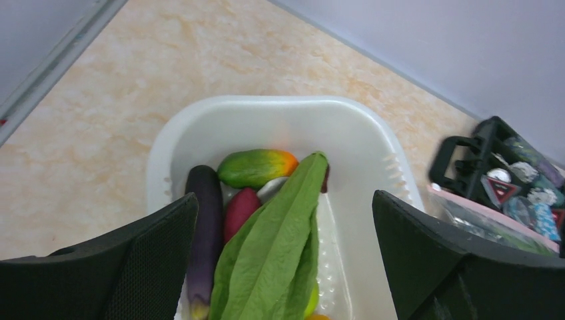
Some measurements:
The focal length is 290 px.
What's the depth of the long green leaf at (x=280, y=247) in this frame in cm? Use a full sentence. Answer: The long green leaf at (x=280, y=247) has a depth from the camera of 32 centimeters.
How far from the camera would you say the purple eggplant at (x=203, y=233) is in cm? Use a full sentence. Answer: The camera sees the purple eggplant at (x=203, y=233) at a depth of 33 centimeters.
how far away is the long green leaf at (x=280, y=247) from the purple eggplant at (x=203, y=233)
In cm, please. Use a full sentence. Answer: Measured point to point, the purple eggplant at (x=203, y=233) and the long green leaf at (x=280, y=247) are 9 centimeters apart.
